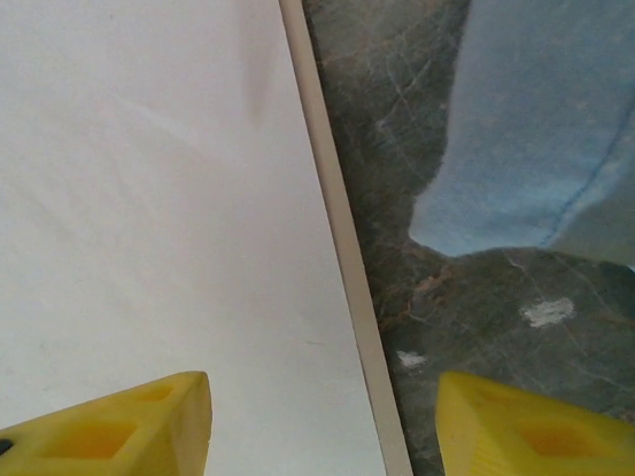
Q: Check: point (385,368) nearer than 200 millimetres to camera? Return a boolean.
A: true
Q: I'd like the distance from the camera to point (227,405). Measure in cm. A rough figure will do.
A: approx. 12 centimetres
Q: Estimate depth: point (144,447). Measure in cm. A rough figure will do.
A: approx. 6 centimetres
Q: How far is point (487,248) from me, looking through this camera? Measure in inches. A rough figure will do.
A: approx. 2 inches
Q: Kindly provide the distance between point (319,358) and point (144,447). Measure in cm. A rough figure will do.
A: approx. 6 centimetres
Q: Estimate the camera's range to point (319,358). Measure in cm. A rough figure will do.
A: approx. 11 centimetres
